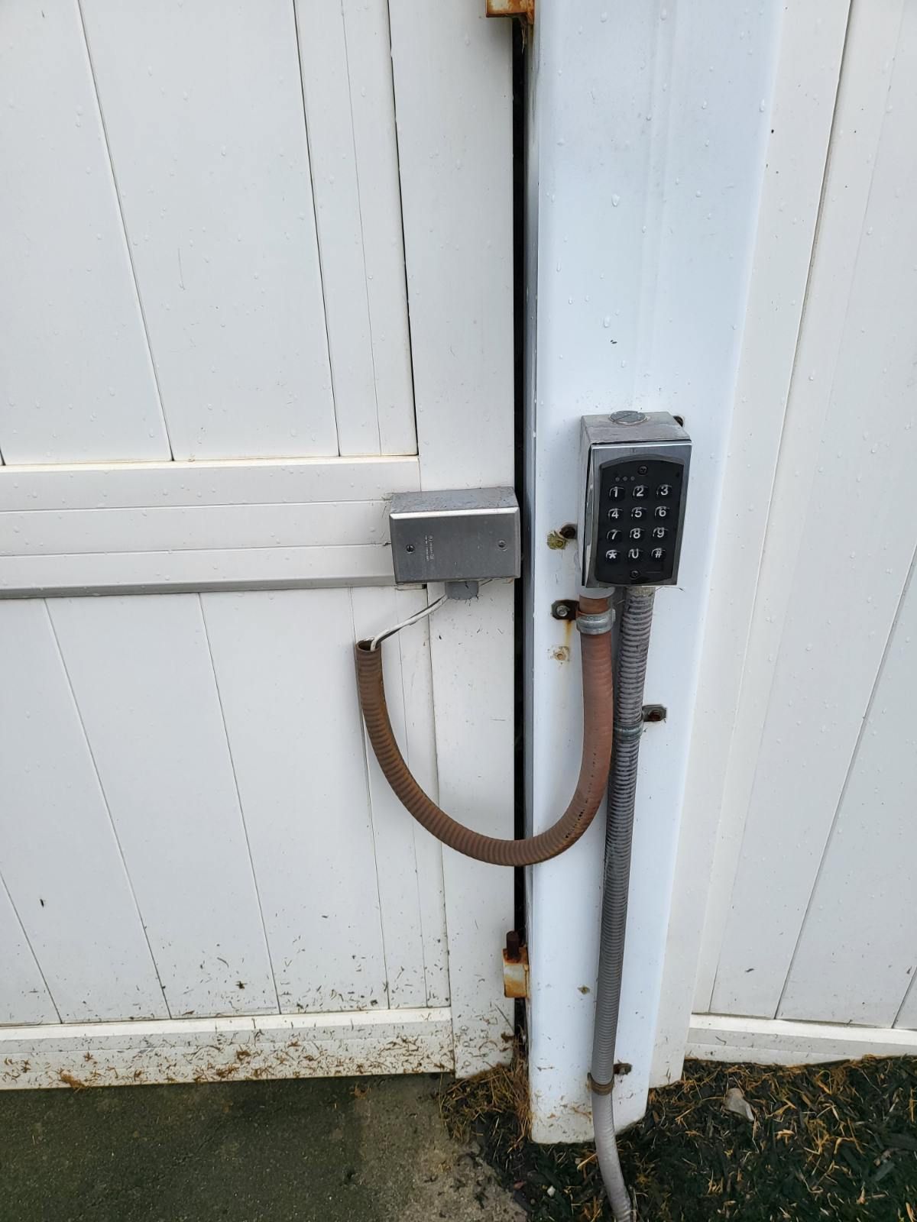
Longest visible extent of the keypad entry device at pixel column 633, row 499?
about 13.8 cm
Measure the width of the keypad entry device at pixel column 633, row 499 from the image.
about 7.9 cm
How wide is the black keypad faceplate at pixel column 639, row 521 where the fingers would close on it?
about 6.3 cm
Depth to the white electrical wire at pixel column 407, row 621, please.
about 98.8 cm
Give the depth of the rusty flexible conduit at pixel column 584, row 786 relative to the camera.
about 94.9 cm
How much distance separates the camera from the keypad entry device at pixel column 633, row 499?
about 79.2 cm
